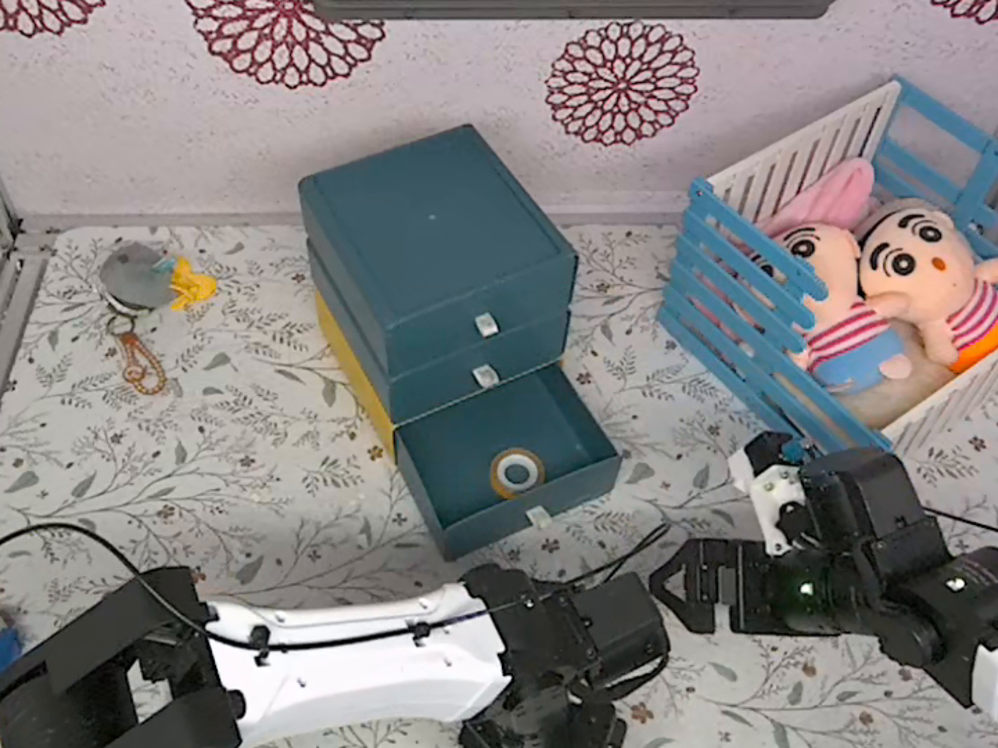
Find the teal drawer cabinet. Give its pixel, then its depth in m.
(445, 290), 0.869 m
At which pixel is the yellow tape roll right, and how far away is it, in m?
(513, 473), 1.012 m
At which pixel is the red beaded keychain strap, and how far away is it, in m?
(140, 366), 1.104 m
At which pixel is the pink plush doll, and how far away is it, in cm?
(848, 338), 98.1 cm
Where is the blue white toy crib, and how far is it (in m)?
(846, 274), 0.988 m
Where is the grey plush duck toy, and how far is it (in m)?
(135, 272), 1.099 m
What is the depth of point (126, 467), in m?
1.026
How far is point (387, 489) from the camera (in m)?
1.010
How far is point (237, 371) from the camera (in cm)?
110.9
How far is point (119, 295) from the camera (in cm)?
110.4
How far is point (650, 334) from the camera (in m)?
1.137
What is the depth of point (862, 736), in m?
0.861
